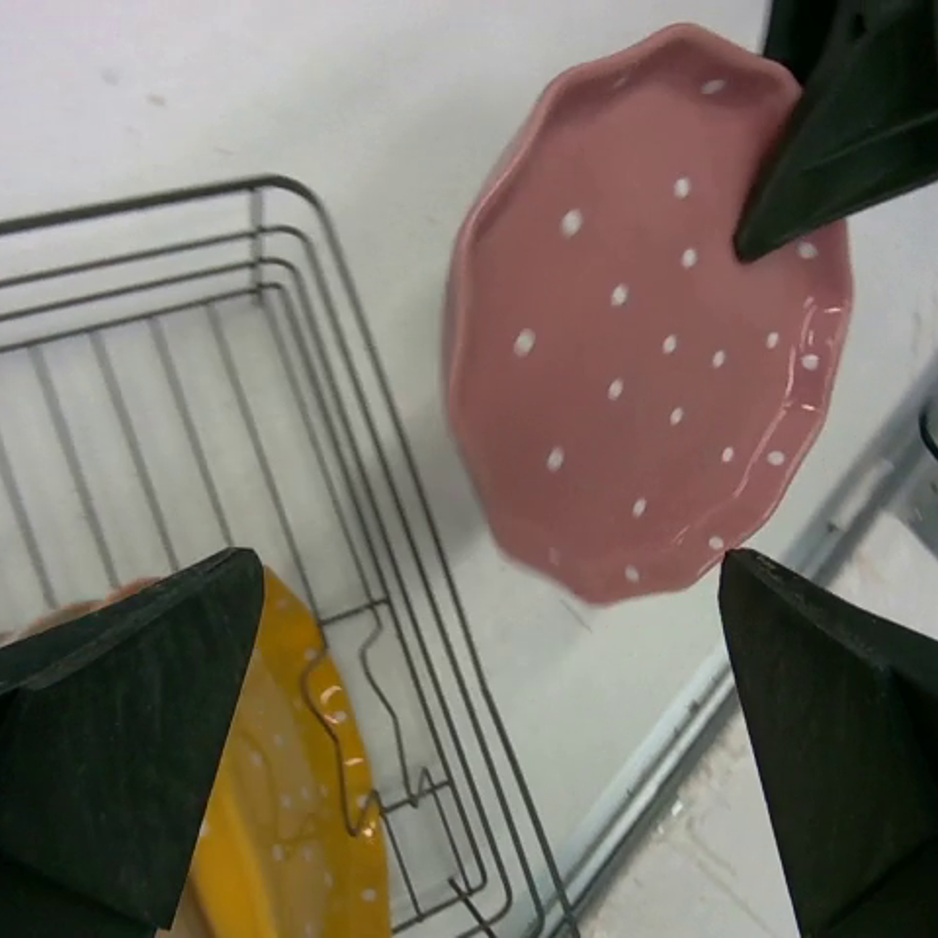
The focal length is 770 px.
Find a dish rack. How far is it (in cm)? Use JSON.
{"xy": [153, 401], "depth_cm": 41.8}
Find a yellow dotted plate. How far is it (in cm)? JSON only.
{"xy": [280, 868], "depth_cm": 26.0}
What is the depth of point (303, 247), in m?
0.456
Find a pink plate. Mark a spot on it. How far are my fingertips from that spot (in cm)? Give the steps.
Where the fingertips would meet: at (486, 563), depth: about 14.9 cm
Pink plate: at (639, 380), depth: about 27.6 cm
Forward = object depth - fingertip depth = 27.6 - 14.9 = 12.7 cm
Right of the fingertips: about 5.0 cm
Down from the fingertips: about -5.2 cm
Straight-line distance = sqrt(forward^2 + right^2 + down^2) = sqrt(12.7^2 + 5.0^2 + (-5.2)^2) = 14.6 cm
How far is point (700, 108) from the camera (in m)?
0.257
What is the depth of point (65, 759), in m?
0.086
